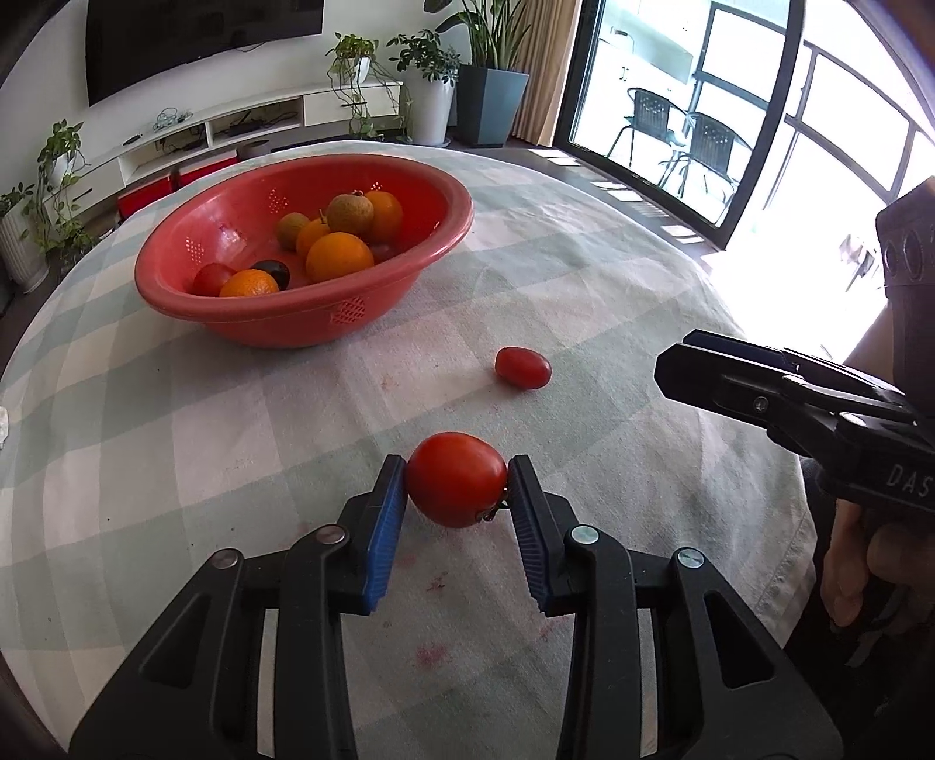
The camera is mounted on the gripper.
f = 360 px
Is the small red fruit at (524, 368) too wide to fit in the gripper, which opens to 0.8 cm?
a) Yes
b) No
a)
Would a person carrying the red perforated plastic bowl at (228, 225) over to the large orange mandarin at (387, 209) have to move it toward the right or the left side of the photo?
a) left
b) right
b)
the spot where the large orange mandarin at (387, 209) is: what camera-relative move (left/right, up/down, forward/back) gets the small red fruit at (524, 368) there?
a) 7.6 cm to the left, 10.2 cm down and 4.2 cm forward
b) 7.6 cm to the right, 10.2 cm down and 4.2 cm forward
c) 7.6 cm to the right, 10.2 cm up and 4.2 cm forward
d) 7.6 cm to the left, 10.2 cm up and 4.2 cm forward
d)
When the small red fruit at (524, 368) is moved to the red perforated plastic bowl at (228, 225), is the motion up or down in the image?
a) up
b) down
a)
